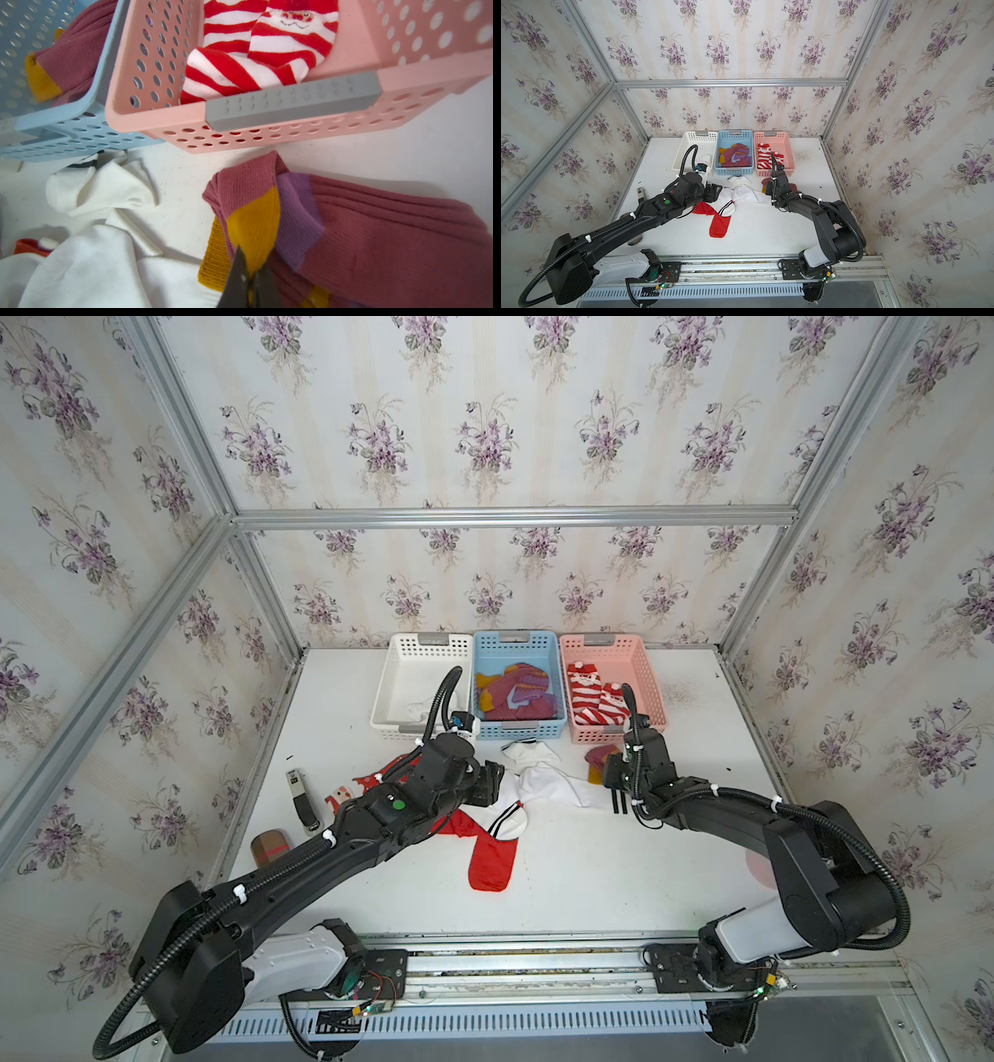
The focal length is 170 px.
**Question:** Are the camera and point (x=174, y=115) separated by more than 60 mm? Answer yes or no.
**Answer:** Yes

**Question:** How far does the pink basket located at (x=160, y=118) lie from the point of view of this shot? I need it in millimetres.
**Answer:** 93

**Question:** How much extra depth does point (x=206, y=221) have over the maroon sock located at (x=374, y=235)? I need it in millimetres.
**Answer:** 46

